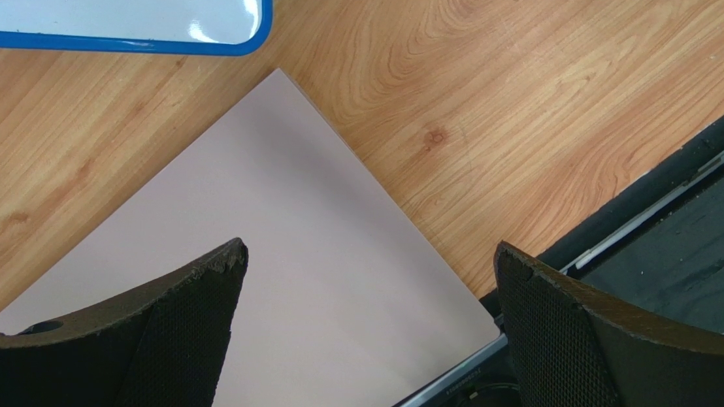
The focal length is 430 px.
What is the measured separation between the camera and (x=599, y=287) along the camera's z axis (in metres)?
0.31

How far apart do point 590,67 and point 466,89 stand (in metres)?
0.08

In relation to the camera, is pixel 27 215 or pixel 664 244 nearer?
pixel 27 215

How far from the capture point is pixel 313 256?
0.29 meters

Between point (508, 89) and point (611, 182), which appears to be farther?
point (611, 182)

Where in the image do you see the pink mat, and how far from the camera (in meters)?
[281,253], 0.285 meters

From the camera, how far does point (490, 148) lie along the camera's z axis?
0.27m

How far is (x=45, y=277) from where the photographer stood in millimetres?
270

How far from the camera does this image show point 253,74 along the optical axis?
250 mm

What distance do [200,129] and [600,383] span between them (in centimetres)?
24.4

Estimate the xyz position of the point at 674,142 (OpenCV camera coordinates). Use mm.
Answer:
(207, -41, 273)

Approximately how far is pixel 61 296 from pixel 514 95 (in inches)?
12.54

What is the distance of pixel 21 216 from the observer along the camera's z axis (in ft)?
0.90

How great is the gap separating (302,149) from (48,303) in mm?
199

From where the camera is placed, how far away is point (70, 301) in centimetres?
28.3

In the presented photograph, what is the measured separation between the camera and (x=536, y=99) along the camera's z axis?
260 mm

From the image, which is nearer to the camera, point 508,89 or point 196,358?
point 196,358

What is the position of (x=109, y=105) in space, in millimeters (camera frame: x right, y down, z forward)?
(-150, -58, 253)
